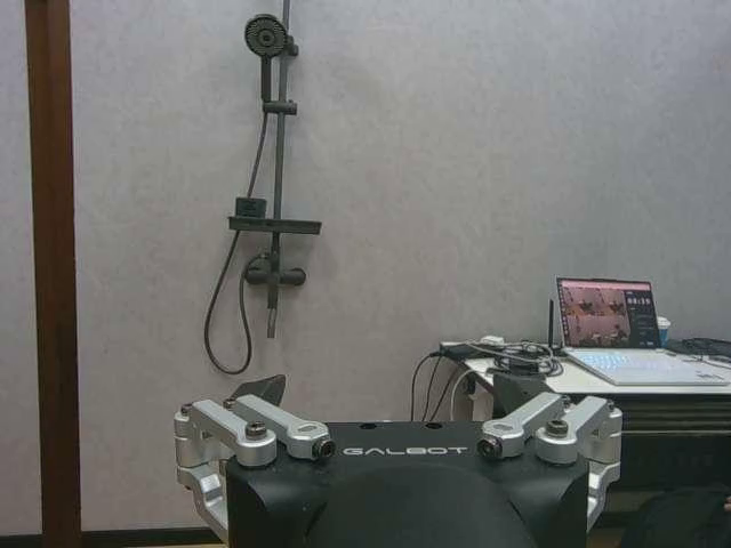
How far from the camera would you say the spot at pixel [588, 154] is (m)? Just the number. 1.57
How far apart, point to point, are the spot at pixel [292, 176] and the spot at pixel [588, 154] (m)? Just the number. 1.03
Is the separation between the spot at pixel [61, 309] and the camera under 1 m? yes
Along the viewing direction, how far away is the spot at pixel [144, 216] (m)? Just the number. 1.39
How far away from the viewer does the spot at pixel [361, 145] sit (m)? Just the number. 1.46
